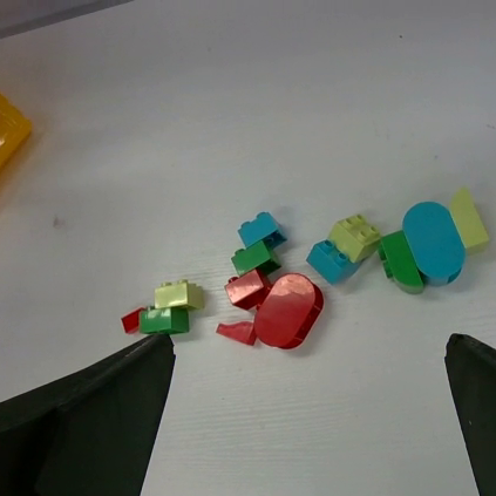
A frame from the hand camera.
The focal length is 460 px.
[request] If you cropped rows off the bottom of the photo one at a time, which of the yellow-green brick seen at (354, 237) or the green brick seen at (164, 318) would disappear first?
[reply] The green brick.
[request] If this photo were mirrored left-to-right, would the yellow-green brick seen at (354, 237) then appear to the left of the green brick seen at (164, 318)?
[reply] Yes.
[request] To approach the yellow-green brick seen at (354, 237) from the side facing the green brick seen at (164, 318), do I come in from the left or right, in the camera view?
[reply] Left.
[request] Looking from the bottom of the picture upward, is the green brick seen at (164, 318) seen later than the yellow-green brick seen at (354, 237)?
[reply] No.
